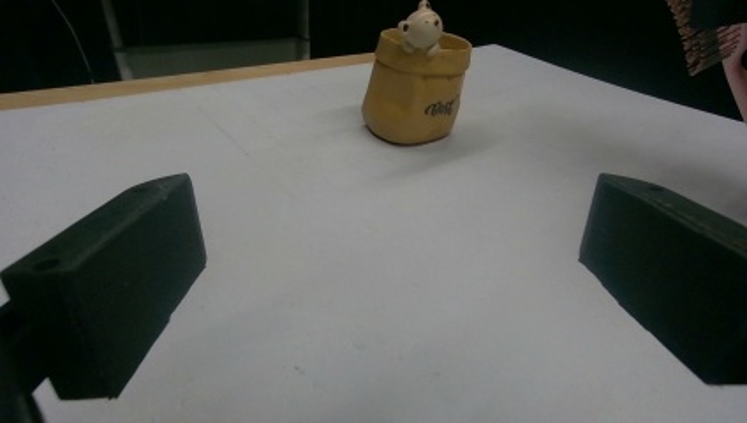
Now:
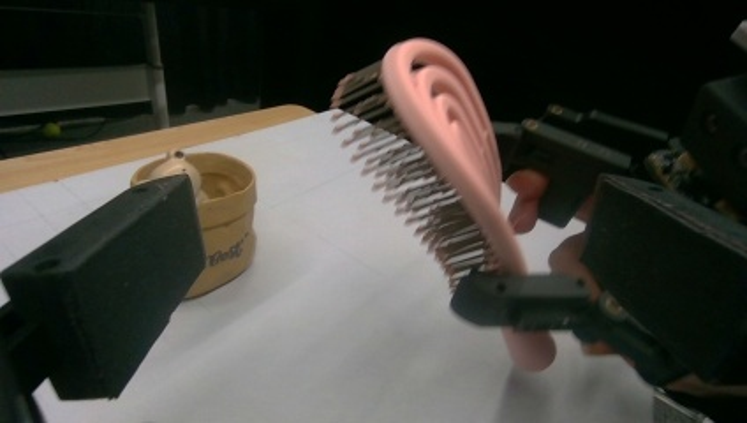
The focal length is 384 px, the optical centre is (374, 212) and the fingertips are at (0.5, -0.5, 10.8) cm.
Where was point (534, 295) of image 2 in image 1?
out of view
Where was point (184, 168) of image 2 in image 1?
[432, 15]
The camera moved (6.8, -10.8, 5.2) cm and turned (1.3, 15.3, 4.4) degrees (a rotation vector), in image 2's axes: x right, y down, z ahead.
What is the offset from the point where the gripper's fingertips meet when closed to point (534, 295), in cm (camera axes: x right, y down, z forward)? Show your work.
Same point in image 1: out of view, so can't triangulate
Estimated depth ≈ 12.0 cm
Right of the camera = (x - centre x) · depth / focal length = (534 - 374) · 12.0 / 384 = 5.0 cm
Down from the camera = (y - centre y) · depth / focal length = (295 - 212) · 12.0 / 384 = 2.6 cm
Offset = (right, down, depth) - fingertips = (5.0, 2.6, 12.0) - (0.5, -0.5, 10.8) = (4.5, 3.1, 1.2) cm
Would closing now pinch that exact spot? no
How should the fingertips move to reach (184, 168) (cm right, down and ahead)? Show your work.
Same point in image 1: (432, 15)
Lens distortion: small
With the camera's turn undone = (432, 15) rotated by (-1.3, -15.3, -4.4) degrees = (314, 26)
Disparity in y = 26 - 168 = -142 px
Pixels from centre = 26 - 212 = -186 px
Depth = (focal length · move down - pixels from centre · move ahead) / disparity = (384 · (-10.8) - (-186) · 5.2) / (-142) = (-4147.2 - (-967.2)) / (-142) = -3180 / (-142) = 22.4 cm
Right of the camera = (x - centre x) · depth / focal length = (184 - 374) · 22.4 / 384 = -11.1 cm
Down from the camera = (y - centre y) · depth / focal length = (168 - 212) · 22.4 / 384 = -2.6 cm
Offset = (right, down, depth) - fingertips = (-11.1, -2.6, 22.4) - (0.5, -0.5, 10.8) = (-11.6, -2.1, 11.6) cm
Would closing now pinch that exact spot? no
